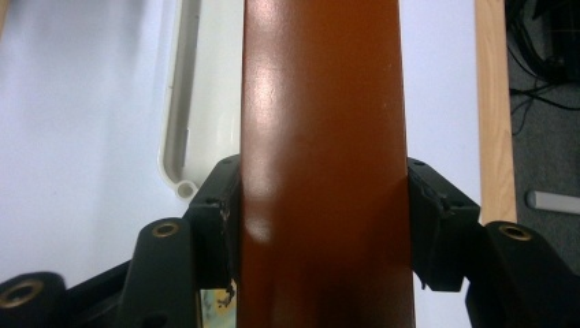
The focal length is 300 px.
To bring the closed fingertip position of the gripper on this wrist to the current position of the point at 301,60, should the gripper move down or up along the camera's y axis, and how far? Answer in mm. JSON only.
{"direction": "up", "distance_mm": 35}

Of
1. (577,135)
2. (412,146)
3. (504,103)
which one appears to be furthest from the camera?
(577,135)

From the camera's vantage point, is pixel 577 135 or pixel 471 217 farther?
pixel 577 135

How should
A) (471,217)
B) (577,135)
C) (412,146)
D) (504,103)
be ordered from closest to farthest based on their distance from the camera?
1. (471,217)
2. (412,146)
3. (504,103)
4. (577,135)

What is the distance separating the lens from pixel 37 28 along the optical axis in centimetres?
25.5

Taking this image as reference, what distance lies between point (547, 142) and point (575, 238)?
414mm

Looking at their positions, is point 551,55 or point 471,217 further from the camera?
point 551,55

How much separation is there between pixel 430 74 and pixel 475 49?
8.3cm

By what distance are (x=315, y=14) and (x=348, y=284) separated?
73 millimetres

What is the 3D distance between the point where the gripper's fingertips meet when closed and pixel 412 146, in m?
0.266

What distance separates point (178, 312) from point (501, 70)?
0.514m

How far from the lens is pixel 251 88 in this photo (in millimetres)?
80

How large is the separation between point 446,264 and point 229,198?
0.173ft

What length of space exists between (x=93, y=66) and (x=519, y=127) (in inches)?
58.86

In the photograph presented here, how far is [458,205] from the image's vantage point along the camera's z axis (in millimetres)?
66

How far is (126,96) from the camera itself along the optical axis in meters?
0.267

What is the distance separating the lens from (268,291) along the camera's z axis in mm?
74

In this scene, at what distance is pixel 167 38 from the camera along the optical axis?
0.282 m

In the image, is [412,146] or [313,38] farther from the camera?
[412,146]

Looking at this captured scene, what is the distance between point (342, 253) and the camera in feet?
0.244

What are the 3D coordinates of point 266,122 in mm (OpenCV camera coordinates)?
(-6, -11, 79)

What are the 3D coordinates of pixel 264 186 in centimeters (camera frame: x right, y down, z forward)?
(-0.6, 0.6, 7.6)

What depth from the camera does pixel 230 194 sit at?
0.228ft

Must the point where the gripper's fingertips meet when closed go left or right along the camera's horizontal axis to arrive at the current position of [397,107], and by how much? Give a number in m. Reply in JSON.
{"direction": "right", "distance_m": 0.020}

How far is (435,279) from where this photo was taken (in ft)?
0.230

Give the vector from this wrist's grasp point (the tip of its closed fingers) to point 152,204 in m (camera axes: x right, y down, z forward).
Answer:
(-0.130, 0.029, 0.150)

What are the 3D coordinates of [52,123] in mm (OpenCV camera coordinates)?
(-200, -34, 249)
